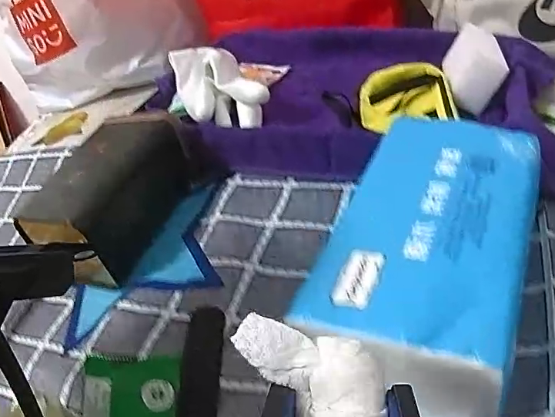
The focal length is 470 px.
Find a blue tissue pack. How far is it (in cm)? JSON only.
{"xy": [418, 273], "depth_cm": 18.3}
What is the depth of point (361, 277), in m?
0.187
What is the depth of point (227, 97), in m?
0.369
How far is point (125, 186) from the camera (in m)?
0.276
